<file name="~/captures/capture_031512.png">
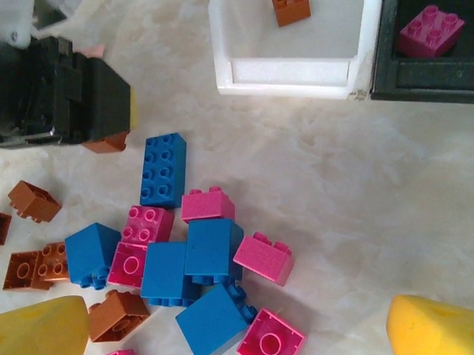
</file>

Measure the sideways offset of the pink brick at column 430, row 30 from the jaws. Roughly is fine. Right 6 inches.
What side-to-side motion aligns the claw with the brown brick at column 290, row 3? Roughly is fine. Right 2 inches.
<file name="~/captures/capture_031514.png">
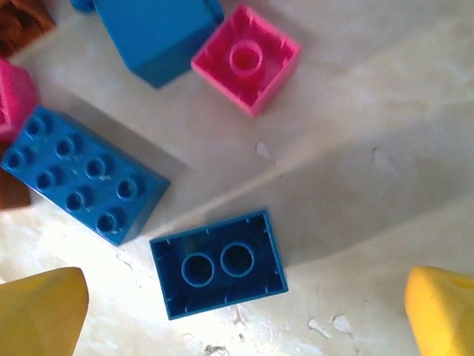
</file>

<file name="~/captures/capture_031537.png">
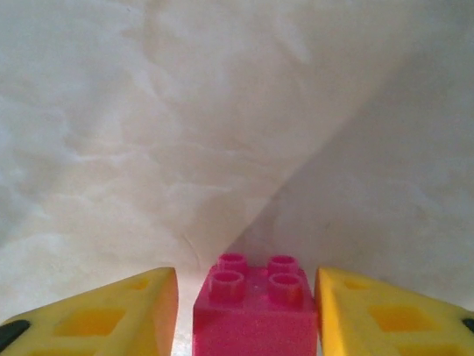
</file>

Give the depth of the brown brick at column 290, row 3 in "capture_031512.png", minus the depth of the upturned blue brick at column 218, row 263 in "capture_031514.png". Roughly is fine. 7 inches.
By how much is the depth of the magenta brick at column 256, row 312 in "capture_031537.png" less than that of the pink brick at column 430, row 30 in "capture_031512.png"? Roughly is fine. 6 inches.
